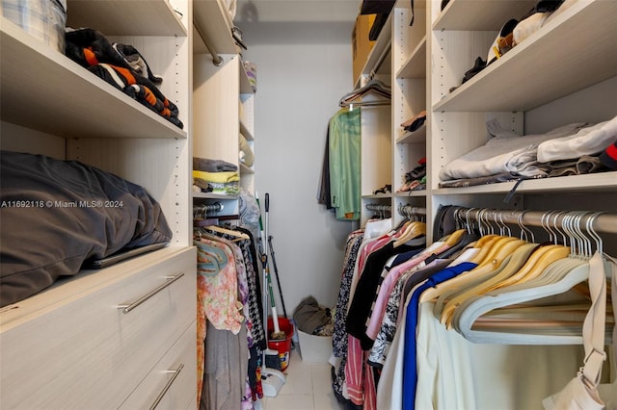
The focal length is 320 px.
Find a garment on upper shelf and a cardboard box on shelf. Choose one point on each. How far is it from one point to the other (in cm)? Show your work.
Garment on upper shelf: pixel (503, 154), depth ≈ 77.9 cm
Cardboard box on shelf: pixel (361, 43), depth ≈ 173.6 cm
Offset in the image plane ≈ 77.1 cm
Depth offset = 173.6 - 77.9 = 95.7 cm
Distance = sqrt(offset in the image plane^2 + depth offset^2) = sqrt(77.1^2 + 95.7^2) = 122.9 cm
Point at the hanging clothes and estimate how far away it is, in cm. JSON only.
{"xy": [345, 163], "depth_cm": 184.9}
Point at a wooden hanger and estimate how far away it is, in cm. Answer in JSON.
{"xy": [480, 273], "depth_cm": 70.9}
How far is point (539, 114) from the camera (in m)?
0.963
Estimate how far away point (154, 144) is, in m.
0.904
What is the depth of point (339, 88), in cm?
202.1
